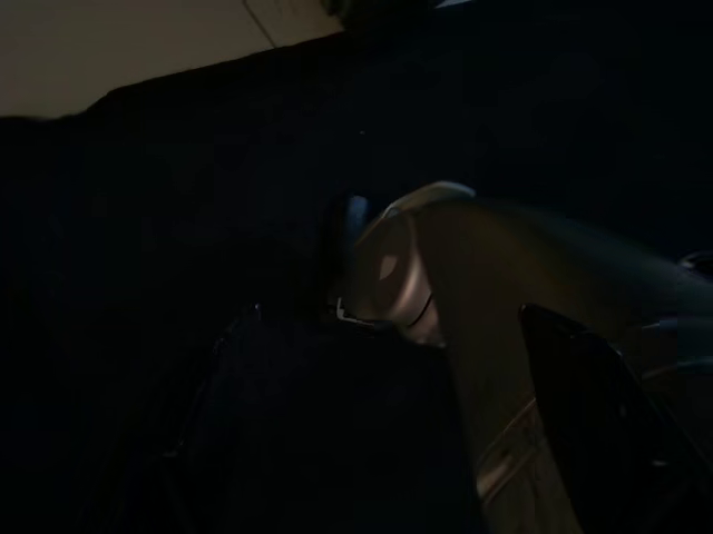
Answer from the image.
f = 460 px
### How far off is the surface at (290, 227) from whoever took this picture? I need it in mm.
619 mm

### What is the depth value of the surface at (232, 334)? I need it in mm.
99 mm

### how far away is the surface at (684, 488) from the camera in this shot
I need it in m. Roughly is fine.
0.06 m

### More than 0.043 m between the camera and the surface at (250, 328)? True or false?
true

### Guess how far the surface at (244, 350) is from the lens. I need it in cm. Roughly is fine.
10 cm

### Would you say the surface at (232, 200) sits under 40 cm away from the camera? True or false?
false

